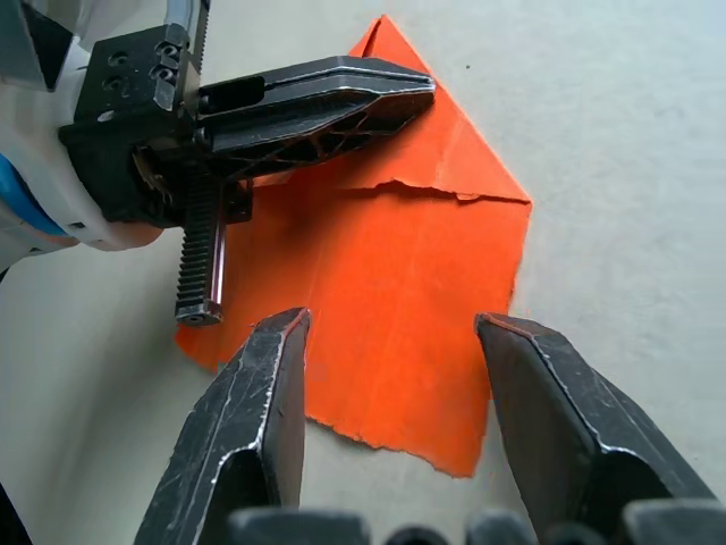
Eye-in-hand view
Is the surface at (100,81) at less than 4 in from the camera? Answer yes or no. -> no
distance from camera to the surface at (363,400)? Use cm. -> 13 cm
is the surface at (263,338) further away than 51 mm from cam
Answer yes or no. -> yes
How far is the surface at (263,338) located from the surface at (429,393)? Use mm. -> 59 mm
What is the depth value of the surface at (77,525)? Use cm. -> 21 cm
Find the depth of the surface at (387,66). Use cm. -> 14 cm
